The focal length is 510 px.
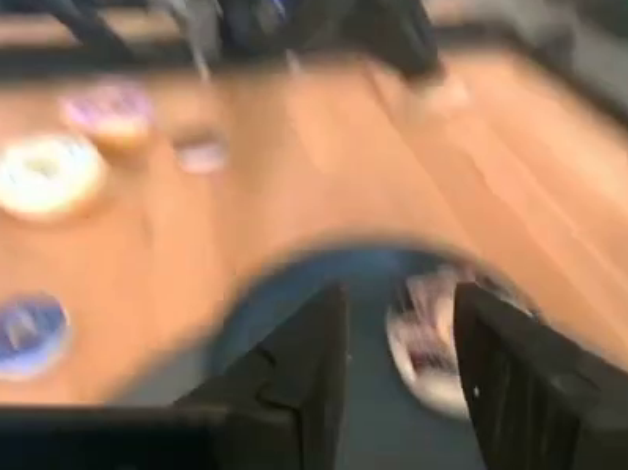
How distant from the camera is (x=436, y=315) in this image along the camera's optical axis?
28.8cm

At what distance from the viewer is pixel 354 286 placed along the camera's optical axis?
338 millimetres

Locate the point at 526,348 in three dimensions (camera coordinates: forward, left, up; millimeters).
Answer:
(74, -32, -17)

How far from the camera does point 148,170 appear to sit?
0.46 m

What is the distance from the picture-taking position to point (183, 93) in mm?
565

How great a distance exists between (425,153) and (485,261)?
0.491 ft

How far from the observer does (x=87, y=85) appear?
1.878 feet

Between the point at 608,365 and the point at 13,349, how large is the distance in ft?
1.04

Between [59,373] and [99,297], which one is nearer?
[59,373]

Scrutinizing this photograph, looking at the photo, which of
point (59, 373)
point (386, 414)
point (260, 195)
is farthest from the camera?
point (260, 195)

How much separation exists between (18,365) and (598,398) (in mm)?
316

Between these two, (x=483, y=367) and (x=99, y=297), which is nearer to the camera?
(x=483, y=367)

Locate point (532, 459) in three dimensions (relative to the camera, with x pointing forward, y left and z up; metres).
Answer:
(0.069, -0.031, -0.031)

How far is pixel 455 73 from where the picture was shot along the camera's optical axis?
624 mm

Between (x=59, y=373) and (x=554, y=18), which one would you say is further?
(x=554, y=18)

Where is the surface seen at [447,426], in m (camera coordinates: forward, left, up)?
(0.268, -0.072, -0.102)

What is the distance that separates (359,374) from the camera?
29.3 cm

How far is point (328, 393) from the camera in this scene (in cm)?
8.4

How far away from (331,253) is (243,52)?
370 millimetres

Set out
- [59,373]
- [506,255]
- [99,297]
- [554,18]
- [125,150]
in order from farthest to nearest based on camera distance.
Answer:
[554,18] > [125,150] > [506,255] > [99,297] > [59,373]

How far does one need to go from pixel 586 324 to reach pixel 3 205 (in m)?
0.43

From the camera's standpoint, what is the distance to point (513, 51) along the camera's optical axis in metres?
0.68

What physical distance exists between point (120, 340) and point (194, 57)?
39.4 centimetres
